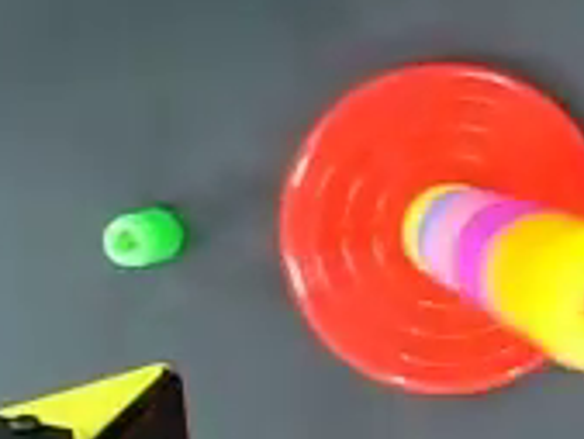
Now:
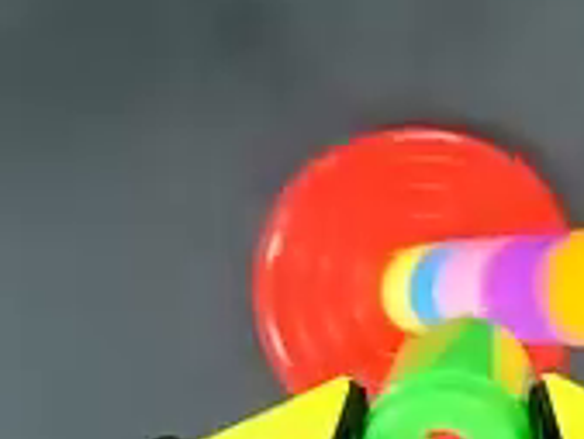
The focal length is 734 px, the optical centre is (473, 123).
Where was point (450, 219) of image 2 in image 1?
[483, 160]
